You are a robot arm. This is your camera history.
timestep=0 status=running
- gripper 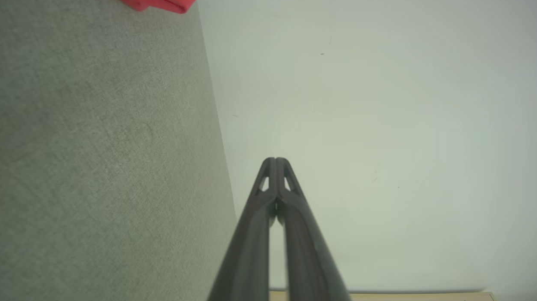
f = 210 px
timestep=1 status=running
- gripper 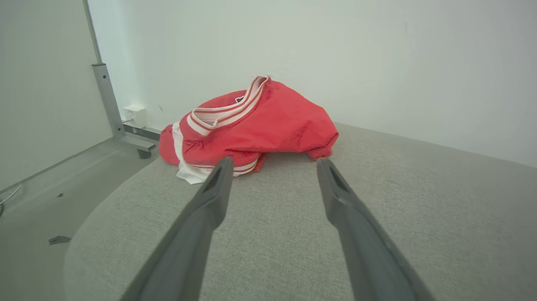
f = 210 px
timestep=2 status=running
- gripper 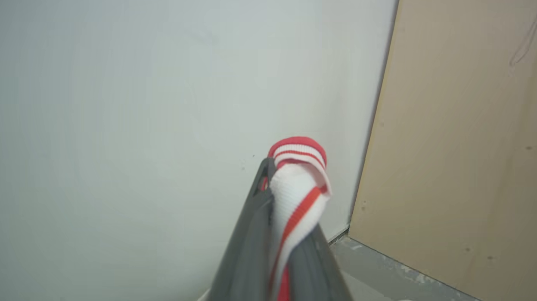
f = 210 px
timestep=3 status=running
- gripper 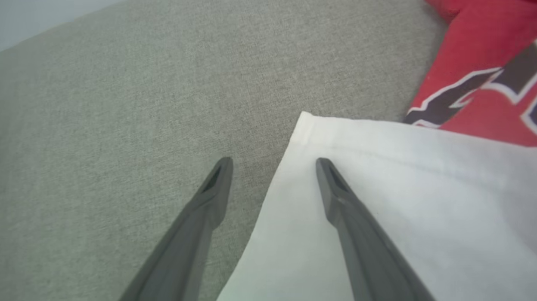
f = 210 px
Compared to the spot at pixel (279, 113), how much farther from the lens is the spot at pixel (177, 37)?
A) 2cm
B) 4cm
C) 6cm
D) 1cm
B)
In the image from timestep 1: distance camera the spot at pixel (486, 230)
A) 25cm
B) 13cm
A)
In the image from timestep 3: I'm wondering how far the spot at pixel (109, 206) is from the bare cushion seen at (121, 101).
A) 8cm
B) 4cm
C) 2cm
A)
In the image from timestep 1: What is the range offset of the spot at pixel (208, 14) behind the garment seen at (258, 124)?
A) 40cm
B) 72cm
A)
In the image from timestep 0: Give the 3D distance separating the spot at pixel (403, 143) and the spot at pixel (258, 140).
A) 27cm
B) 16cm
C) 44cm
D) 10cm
C)
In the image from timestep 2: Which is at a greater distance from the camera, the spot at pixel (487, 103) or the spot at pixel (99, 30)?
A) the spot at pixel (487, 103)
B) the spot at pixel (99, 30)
A)
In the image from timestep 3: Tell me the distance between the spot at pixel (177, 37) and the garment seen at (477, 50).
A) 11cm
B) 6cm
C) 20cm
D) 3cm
C)
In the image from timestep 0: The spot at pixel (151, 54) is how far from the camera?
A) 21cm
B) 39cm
A)
